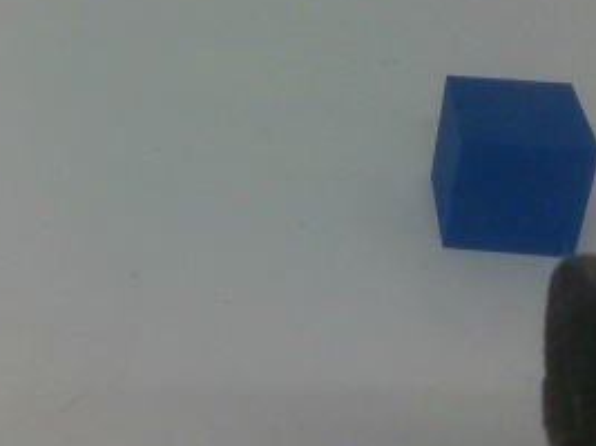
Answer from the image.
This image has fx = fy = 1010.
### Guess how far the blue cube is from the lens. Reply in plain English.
Around 14.3 in.

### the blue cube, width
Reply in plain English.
Around 2.4 in across.

